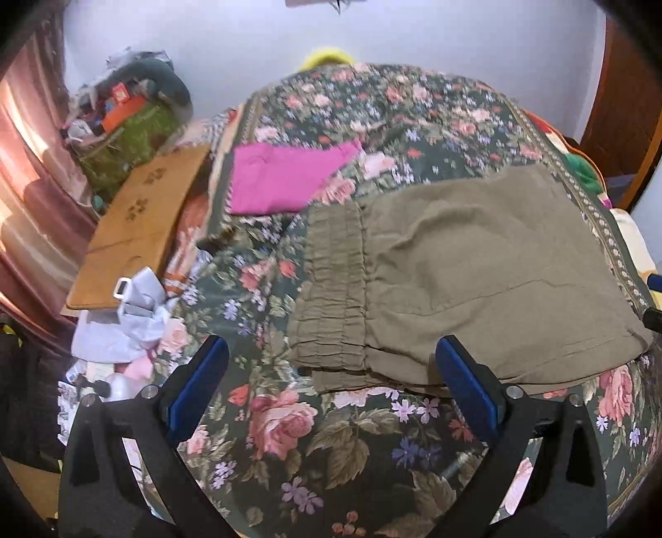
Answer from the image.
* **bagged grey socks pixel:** No bagged grey socks in this image.
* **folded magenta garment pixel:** column 286, row 178
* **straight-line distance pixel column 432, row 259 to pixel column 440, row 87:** 23.1 inches.
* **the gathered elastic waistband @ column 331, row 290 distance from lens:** 7.1 inches.
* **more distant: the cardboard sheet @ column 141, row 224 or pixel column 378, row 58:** Pixel column 378, row 58.
